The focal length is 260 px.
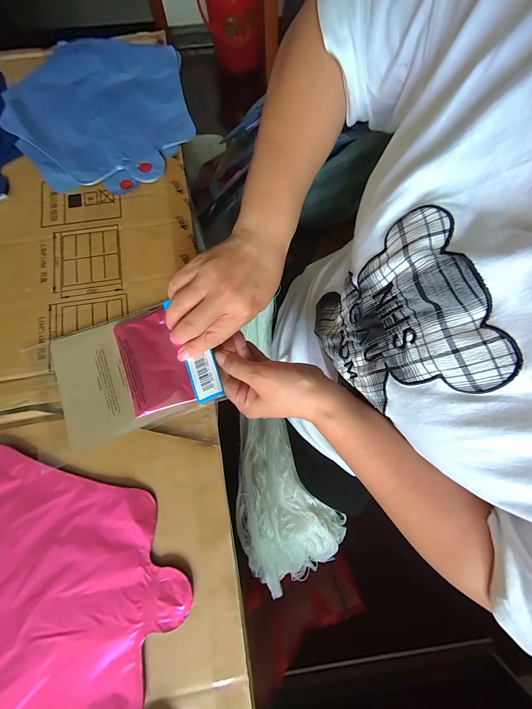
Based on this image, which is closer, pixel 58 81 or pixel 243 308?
pixel 243 308

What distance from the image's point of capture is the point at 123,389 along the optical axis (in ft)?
0.829

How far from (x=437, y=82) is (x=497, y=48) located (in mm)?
37

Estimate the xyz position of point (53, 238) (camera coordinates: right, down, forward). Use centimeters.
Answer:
(-24.3, -13.3, 30.2)

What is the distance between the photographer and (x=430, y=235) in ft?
0.490

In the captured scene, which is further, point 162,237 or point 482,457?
point 162,237

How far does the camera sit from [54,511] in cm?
23.3

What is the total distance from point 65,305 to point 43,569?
24.4cm

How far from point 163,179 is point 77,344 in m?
0.220

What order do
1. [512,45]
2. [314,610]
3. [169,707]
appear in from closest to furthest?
[512,45] < [169,707] < [314,610]

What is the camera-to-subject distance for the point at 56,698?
0.669ft

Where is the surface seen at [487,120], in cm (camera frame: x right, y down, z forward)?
(11.0, -11.6, 13.1)

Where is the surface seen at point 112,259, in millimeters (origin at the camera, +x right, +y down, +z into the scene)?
(-173, -107, 297)

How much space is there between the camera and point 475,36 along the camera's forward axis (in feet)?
0.463

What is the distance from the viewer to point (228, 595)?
222 millimetres

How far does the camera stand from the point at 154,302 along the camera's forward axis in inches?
11.32

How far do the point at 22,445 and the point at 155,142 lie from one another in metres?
0.373

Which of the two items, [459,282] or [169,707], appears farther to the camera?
[169,707]

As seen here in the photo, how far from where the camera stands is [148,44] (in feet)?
1.248

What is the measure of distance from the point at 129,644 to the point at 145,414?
179 mm

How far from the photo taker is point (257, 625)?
50.6cm

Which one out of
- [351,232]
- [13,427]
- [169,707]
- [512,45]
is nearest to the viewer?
[512,45]

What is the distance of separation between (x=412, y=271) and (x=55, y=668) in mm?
392
